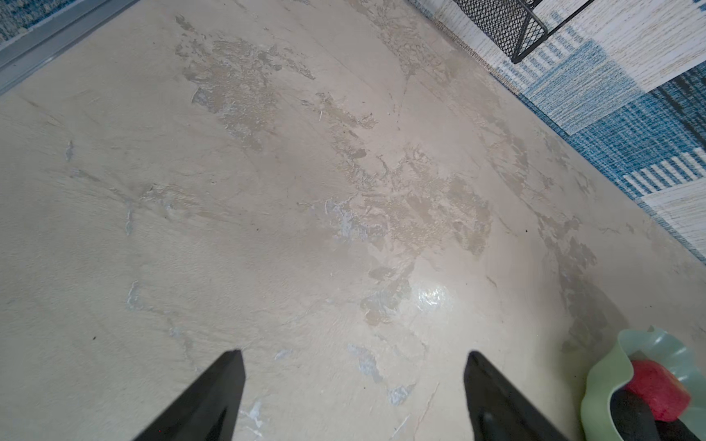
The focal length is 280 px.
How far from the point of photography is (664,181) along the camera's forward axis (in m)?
0.525

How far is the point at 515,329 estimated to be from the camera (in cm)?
32.0

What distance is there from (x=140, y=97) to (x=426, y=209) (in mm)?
287

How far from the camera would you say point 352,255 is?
26.3 centimetres

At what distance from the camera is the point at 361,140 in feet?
0.998

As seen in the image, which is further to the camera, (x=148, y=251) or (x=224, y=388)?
(x=148, y=251)

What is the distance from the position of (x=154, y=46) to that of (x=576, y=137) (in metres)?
0.667

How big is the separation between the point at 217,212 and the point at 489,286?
29.6 cm

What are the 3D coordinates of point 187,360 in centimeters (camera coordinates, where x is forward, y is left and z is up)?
(19.2, 11.4, -8.9)

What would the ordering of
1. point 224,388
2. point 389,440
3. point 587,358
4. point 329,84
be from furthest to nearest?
point 587,358 → point 329,84 → point 389,440 → point 224,388

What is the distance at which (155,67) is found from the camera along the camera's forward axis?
0.236 meters

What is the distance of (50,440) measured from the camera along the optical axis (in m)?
0.158

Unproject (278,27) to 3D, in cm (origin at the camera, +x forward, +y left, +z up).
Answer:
(30.1, 8.3, 20.3)

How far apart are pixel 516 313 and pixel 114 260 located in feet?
1.280

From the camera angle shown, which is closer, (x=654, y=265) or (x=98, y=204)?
(x=98, y=204)

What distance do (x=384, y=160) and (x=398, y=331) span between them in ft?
0.551

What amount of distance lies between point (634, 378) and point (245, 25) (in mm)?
565

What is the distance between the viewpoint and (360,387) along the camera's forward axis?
23.4 centimetres

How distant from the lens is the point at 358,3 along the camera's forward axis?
368 millimetres

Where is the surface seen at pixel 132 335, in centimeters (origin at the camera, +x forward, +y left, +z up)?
(18.4, 14.5, -7.1)

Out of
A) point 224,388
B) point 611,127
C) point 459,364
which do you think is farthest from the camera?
point 611,127

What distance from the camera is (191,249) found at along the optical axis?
211 mm

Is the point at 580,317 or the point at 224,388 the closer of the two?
the point at 224,388
